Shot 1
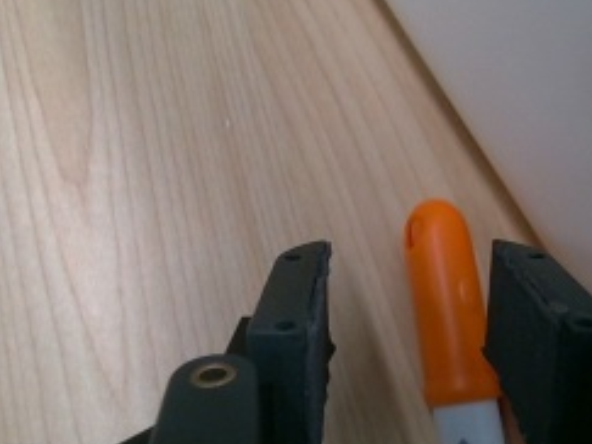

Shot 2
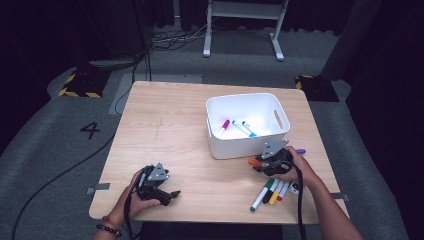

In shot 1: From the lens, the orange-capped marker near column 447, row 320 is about 11 cm away.
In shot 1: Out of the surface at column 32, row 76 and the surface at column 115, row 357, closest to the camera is the surface at column 115, row 357.
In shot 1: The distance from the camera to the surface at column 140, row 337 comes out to 12 cm.
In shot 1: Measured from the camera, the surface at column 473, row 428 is 11 cm away.
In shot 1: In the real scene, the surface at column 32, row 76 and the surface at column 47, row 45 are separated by 1 cm, point to point.
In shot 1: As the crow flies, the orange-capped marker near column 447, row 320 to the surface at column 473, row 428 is 2 cm.
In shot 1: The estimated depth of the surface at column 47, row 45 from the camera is 15 cm.
